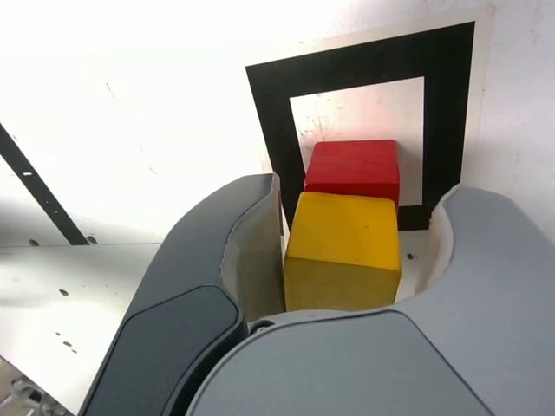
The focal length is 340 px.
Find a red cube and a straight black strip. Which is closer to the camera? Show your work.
Red cube: at (353, 169), depth ≈ 14.9 cm
Straight black strip: at (34, 186), depth ≈ 24.5 cm
Compare the depths: 14.9 < 24.5
Closer to the camera: red cube
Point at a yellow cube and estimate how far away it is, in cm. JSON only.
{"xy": [342, 252], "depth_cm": 11.9}
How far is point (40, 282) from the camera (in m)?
0.327
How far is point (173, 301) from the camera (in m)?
0.074
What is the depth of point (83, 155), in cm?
21.6
